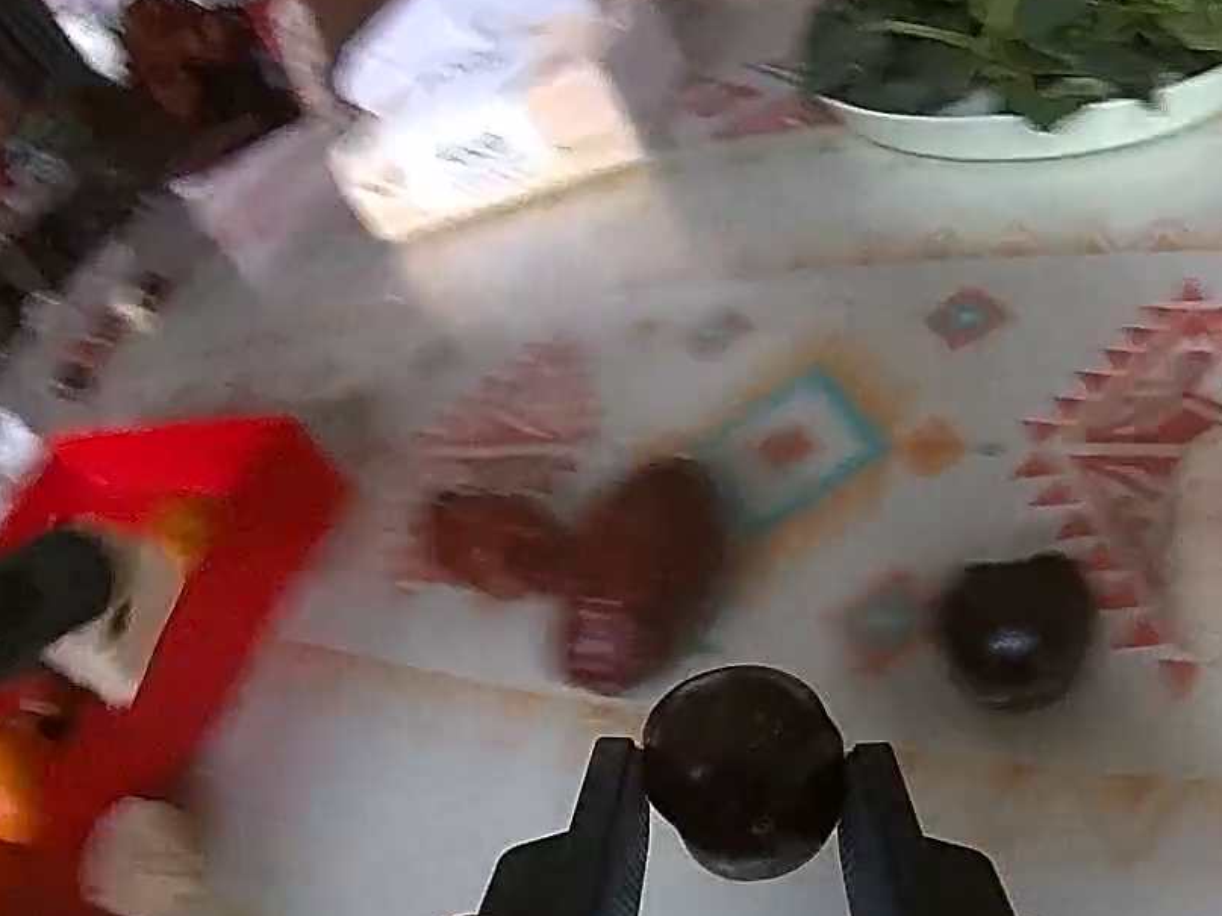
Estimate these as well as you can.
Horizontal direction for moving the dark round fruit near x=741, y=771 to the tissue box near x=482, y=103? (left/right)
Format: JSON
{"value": "left"}
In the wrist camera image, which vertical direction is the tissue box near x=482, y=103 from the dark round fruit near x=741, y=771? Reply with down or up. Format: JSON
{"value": "up"}
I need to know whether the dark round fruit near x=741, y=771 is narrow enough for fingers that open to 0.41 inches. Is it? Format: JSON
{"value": false}
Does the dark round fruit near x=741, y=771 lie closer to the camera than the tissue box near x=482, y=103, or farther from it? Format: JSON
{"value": "closer"}
